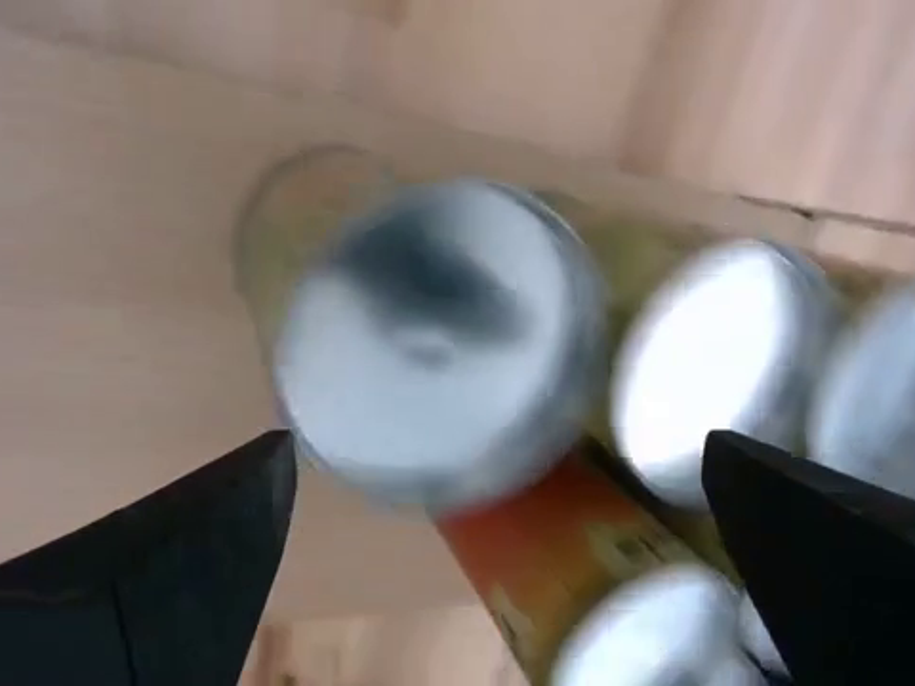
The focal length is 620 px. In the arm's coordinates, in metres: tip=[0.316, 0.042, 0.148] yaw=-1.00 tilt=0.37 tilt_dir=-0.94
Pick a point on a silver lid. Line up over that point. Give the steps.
Silver lid: at (437, 355)
Spot straight below the gripper: (465, 403)
Gap right in the image ≈ -0.007 m
Gap up in the image ≈ 0.012 m
Image right, in the arm's axes = (cos(yaw), sin(yaw)) = (cos(-1.00), sin(-1.00)) = (0.540, -0.841)
Image up, in the arm's axes = (-sin(yaw), cos(yaw)) = (0.841, 0.540)
Move = gap right * image right + gap up * image up = -0.007 * (0.540, -0.841) + 0.012 * (0.841, 0.540) = (0.006, 0.012) m
Goal = tip + move = (0.316, 0.042) + (0.006, 0.012) = (0.322, 0.054) m
Length of the move = sqrt(0.006^2 + 0.012^2) = 0.013 m
Lined up already (within 0.02 m)? 0.013 < 0.02, so yes
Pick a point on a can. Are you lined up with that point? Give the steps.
Can: at (729, 336)
Spot straight below the gripper: (465, 403)
Gap right in the image ≈ 0.072 m
Gap up in the image ≈ 0.005 m
Image right, in the arm's axes = (cos(yaw), sin(yaw)) = (cos(-1.00), sin(-1.00)) = (0.540, -0.841)
Image up, in the arm's axes = (-sin(yaw), cos(yaw)) = (0.841, 0.540)
Move = gap right * image right + gap up * image up = 0.072 * (0.540, -0.841) + 0.005 * (0.841, 0.540) = (0.043, -0.058) m
Goal = tip + move = (0.316, 0.042) + (0.043, -0.058) = (0.359, -0.016) m
Length of the move = sqrt(0.043^2 + (-0.058)^2) = 0.072 m
Lined up (within 0.02 m)? 0.072 >= 0.02, so no
